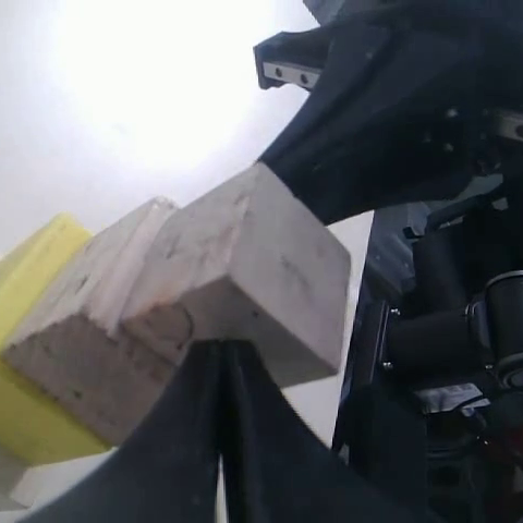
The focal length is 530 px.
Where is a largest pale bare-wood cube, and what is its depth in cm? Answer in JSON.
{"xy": [243, 266], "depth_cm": 11.3}
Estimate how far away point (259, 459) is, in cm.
7.2
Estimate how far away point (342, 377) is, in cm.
51.8
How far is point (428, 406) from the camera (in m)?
0.56
